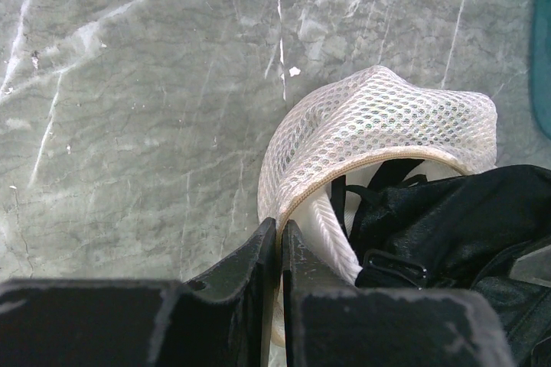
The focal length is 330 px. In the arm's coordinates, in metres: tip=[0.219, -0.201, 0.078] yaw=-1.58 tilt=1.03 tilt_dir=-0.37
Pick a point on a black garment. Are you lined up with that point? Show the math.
Black garment: at (455, 225)
Spot straight below the gripper: (231, 217)
Offset right in the image ≈ 0.080 m
Offset up in the image ≈ 0.000 m
Image right, in the arm's axes = (cos(yaw), sin(yaw)) = (cos(-1.58), sin(-1.58)) = (-0.009, -1.000)
Image up, in the arm's axes = (-sin(yaw), cos(yaw)) = (1.000, -0.009)
Move = offset right × image right + offset up × image up = 0.080 × (-0.009, -1.000) + 0.000 × (1.000, -0.009) = (-0.001, -0.080) m
Goal = tip + move = (0.219, -0.201) + (-0.001, -0.080) = (0.218, -0.281) m
Length of the move = √((-0.001)² + (-0.080)²) = 0.080 m
Lined up (within 0.02 m)? 0.080 ≥ 0.02, so no
